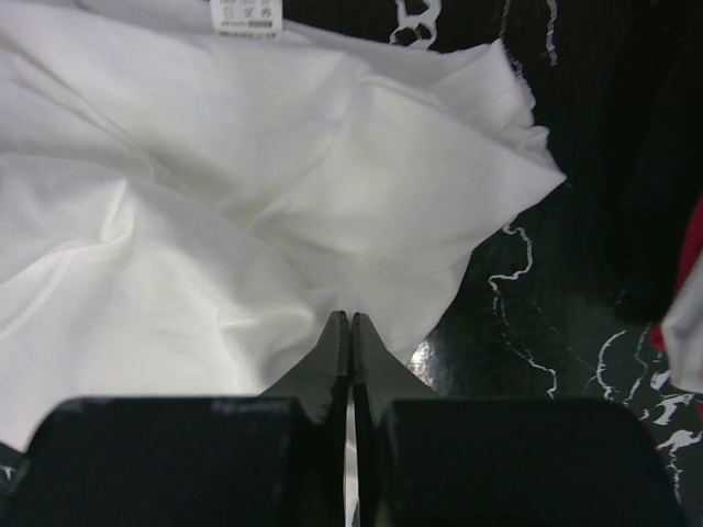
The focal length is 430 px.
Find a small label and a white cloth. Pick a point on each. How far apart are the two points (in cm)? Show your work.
Small label: at (253, 19), depth ~ 14.5 cm
White cloth: at (211, 191), depth ~ 16.2 cm
Offset in the image plane ~ 5.9 cm
Depth offset = 16.2 - 14.5 = 1.7 cm
Straight-line distance = sqrt(offset in the image plane**2 + depth offset**2) = sqrt(5.9**2 + 1.7**2) = 6.1 cm
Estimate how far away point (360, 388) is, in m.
0.08
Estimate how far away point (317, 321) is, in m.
0.15
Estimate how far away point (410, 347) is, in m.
0.17
